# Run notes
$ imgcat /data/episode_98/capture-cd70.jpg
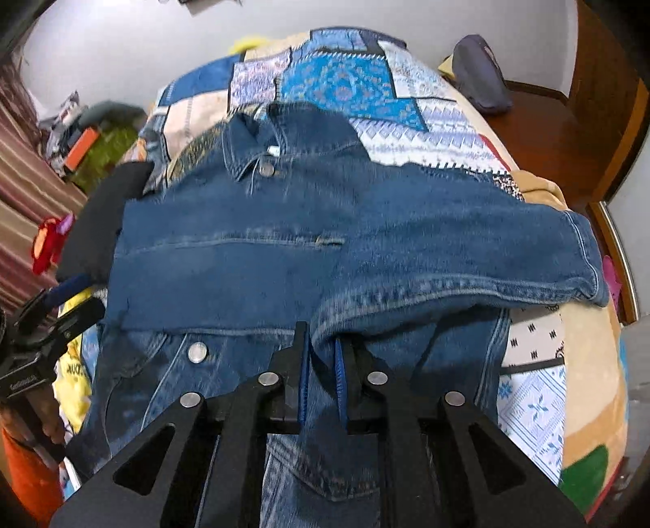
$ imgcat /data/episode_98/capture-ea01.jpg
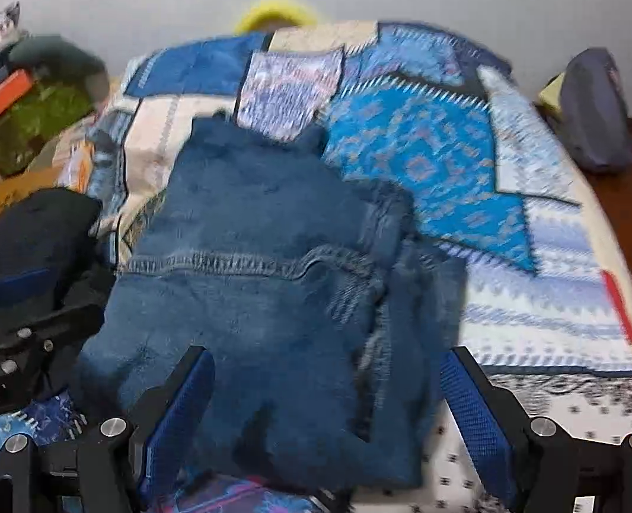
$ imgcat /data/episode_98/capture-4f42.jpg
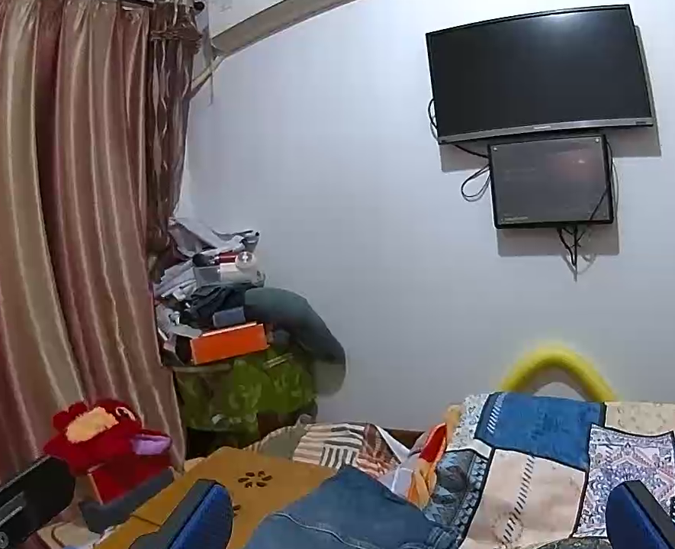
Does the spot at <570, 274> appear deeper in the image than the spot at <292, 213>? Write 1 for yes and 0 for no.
0
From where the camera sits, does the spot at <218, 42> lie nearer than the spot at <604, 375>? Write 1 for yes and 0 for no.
0
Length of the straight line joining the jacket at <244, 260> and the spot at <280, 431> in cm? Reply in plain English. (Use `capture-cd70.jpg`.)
It's about 16.6cm.
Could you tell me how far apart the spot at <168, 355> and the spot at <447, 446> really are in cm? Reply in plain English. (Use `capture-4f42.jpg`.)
Roughly 130.7cm.
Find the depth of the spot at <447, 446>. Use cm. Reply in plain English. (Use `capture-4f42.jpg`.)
Maybe 73.1cm.
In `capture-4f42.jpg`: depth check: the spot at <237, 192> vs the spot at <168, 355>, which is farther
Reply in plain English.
The spot at <237, 192>.
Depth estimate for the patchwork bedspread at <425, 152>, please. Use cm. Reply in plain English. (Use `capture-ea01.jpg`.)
40.6cm.
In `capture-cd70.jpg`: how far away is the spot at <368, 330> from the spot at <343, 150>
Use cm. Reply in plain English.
Just about 21.5cm.
